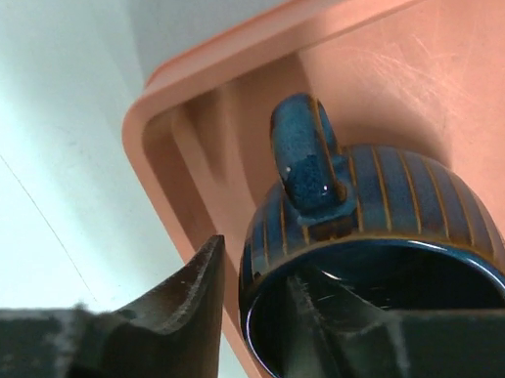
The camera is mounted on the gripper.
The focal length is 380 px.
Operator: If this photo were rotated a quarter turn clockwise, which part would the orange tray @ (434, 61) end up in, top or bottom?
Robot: bottom
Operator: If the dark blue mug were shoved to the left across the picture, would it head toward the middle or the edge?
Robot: the middle
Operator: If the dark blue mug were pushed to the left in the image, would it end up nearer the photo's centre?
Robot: yes
